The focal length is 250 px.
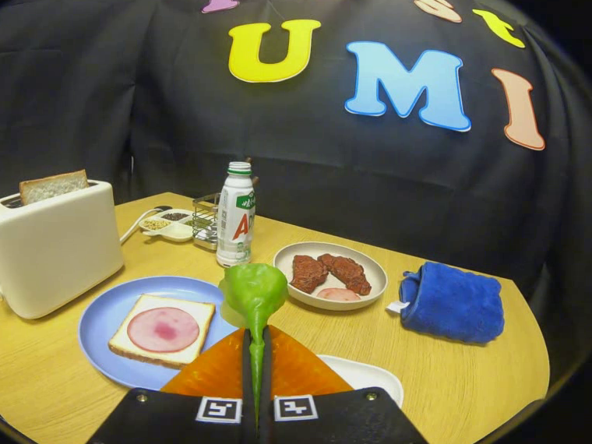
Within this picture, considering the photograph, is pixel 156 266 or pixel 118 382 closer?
pixel 118 382

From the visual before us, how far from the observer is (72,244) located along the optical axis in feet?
0.753

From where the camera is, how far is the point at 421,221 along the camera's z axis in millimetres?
623

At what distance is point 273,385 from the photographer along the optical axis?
7.9 centimetres

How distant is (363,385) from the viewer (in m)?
0.202

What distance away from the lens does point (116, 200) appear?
830mm

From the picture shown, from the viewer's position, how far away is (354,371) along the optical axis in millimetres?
222

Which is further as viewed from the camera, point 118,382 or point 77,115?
point 77,115

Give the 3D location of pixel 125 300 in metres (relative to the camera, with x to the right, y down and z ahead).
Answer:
(-0.230, 0.126, 0.269)

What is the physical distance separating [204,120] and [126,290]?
2.143 ft

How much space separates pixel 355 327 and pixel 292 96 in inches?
25.81

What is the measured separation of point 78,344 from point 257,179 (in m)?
0.643

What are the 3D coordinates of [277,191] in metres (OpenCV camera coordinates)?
(-0.051, -0.101, 0.714)

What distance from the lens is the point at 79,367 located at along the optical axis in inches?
5.76

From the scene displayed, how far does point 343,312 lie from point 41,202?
1.464 feet

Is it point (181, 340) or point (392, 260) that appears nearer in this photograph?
point (181, 340)

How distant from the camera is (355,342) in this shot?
11.31 inches

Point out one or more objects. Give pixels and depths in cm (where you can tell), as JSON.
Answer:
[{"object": "leafy greens", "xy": [254, 294]}, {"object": "tabletop", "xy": [46, 383]}, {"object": "blue plate", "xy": [104, 314], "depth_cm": 22.6}, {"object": "toaster", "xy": [49, 250], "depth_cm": 19.0}, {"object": "slice", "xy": [54, 185], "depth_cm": 20.3}, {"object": "bread", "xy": [163, 328], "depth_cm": 23.2}]
